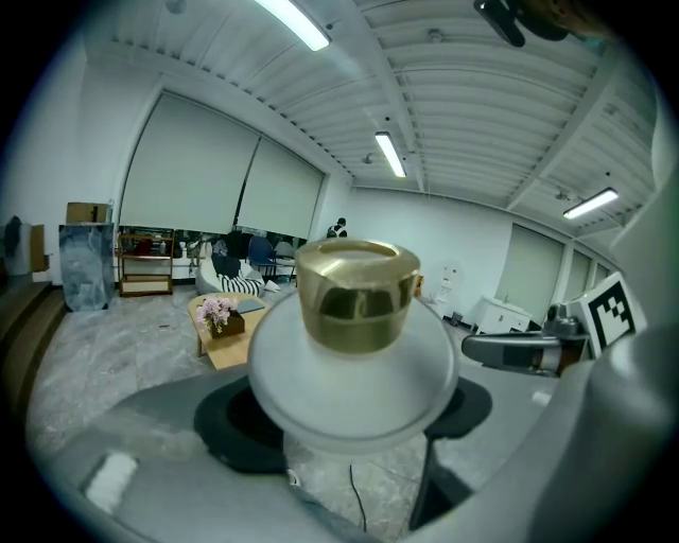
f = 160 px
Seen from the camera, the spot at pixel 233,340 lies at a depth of 0.615 metres.
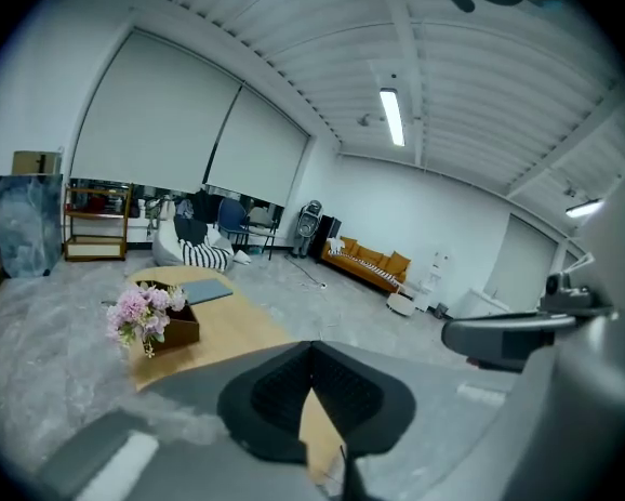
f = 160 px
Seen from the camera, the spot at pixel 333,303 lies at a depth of 1.939 metres.
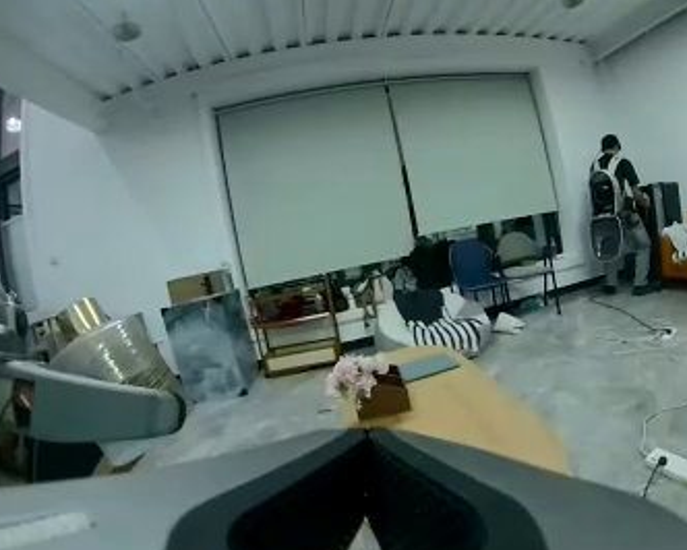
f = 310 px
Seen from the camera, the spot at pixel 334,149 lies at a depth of 2.929 metres.
